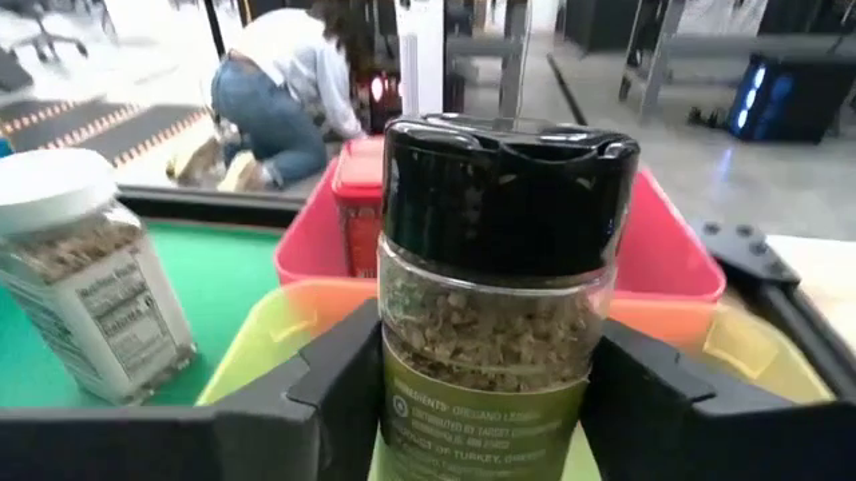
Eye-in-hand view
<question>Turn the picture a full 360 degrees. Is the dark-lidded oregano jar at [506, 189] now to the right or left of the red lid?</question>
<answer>Right</answer>
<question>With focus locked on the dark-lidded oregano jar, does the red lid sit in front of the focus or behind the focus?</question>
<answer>Behind the focus</answer>
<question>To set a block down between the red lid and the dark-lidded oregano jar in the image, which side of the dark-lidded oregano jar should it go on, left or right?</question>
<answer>Left</answer>
